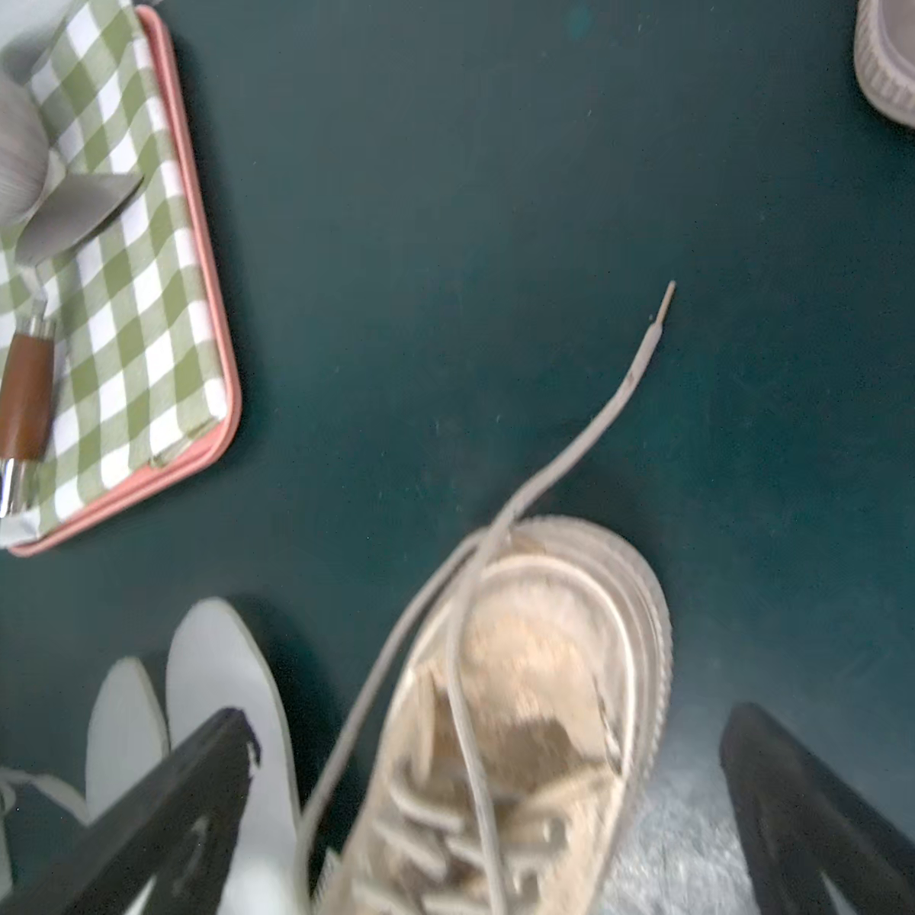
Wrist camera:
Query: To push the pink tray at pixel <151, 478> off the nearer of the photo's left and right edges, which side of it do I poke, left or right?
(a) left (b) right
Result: b
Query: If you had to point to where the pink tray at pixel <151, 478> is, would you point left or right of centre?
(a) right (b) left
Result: b
